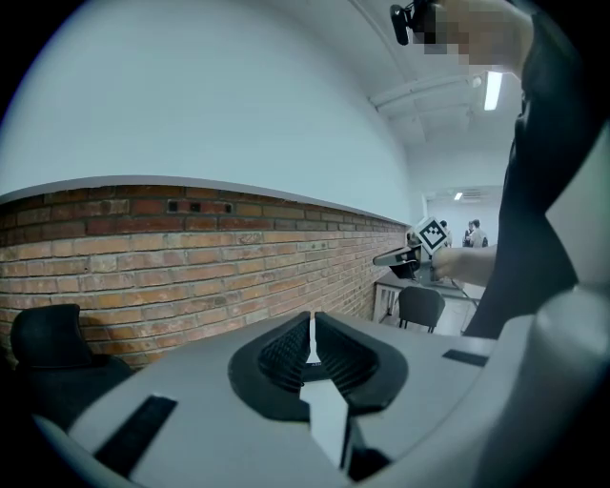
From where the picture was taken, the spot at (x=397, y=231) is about 82.5in away.
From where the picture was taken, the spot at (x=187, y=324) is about 15.6in away.
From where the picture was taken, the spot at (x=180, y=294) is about 15.4in away.
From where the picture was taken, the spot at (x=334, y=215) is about 36.7in away.
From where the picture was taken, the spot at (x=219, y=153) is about 13.6in away.
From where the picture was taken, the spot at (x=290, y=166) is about 20.2in away.
